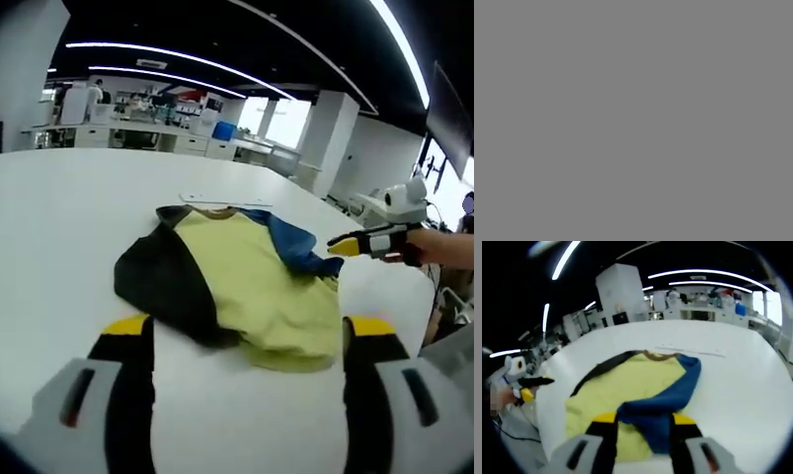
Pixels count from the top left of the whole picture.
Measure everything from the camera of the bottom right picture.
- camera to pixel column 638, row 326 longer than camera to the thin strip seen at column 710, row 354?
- yes
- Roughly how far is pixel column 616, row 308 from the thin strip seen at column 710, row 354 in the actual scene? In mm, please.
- roughly 2860 mm
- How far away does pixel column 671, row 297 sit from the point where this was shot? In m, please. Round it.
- roughly 3.37 m
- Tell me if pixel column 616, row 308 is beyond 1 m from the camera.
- yes
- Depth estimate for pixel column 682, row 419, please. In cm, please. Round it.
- roughly 9 cm
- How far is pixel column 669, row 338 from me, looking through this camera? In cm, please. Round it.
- roughly 50 cm
